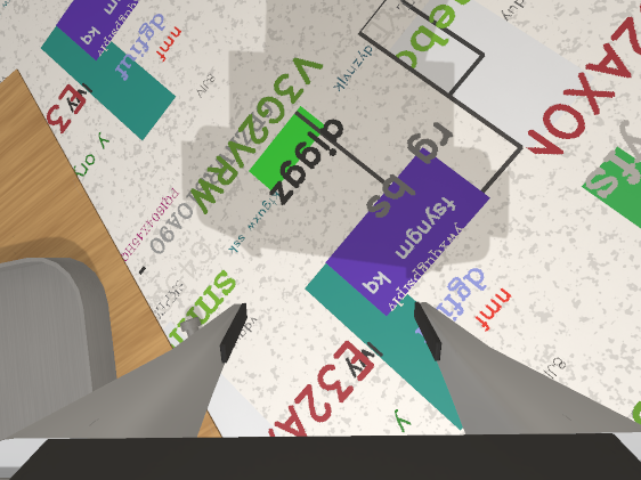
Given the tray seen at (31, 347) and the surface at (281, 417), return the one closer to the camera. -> The surface at (281, 417).
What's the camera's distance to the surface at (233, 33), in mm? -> 179 mm.
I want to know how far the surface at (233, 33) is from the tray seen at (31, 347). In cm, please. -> 20.5 cm.
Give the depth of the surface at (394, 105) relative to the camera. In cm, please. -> 15.8 cm.
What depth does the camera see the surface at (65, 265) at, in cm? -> 17.8 cm.
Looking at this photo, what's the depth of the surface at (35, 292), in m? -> 0.192 m.
